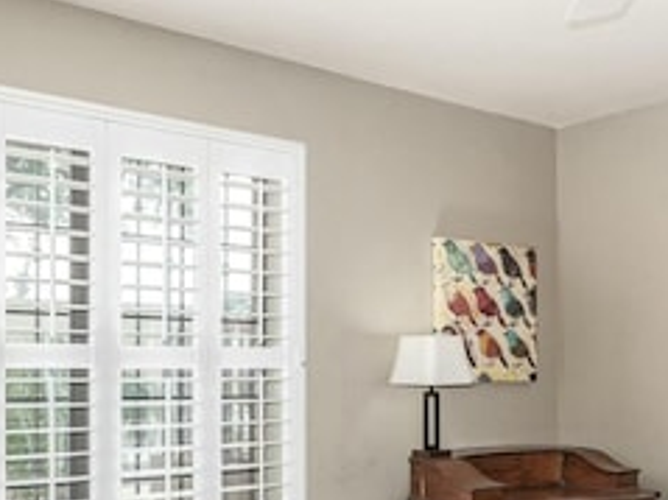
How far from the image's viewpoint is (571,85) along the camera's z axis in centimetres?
388

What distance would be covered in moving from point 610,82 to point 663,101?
0.38 m

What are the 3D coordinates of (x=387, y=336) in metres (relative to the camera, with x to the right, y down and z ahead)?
(0.21, 0.36, 3.64)

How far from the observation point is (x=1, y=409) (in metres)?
2.53

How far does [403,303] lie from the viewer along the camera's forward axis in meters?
3.72

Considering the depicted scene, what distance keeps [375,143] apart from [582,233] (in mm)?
1208

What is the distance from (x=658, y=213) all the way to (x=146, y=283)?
2313mm

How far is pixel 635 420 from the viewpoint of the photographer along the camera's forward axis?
4009 millimetres

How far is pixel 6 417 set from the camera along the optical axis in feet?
8.36

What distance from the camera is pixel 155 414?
2.90m

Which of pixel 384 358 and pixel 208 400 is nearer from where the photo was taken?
pixel 208 400

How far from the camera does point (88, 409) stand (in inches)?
108

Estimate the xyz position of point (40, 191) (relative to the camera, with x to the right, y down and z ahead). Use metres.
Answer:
(-0.91, -0.18, 2.73)

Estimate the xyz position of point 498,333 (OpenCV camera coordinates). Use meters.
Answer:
(0.73, 0.39, 4.05)

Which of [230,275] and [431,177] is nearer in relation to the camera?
[230,275]

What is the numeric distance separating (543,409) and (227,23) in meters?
2.32

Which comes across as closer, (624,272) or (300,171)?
(300,171)

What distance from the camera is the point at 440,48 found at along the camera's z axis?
3426 millimetres

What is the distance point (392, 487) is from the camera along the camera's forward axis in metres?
3.56

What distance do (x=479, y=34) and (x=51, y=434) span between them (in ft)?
6.58

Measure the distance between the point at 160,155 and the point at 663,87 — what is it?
2.16 meters
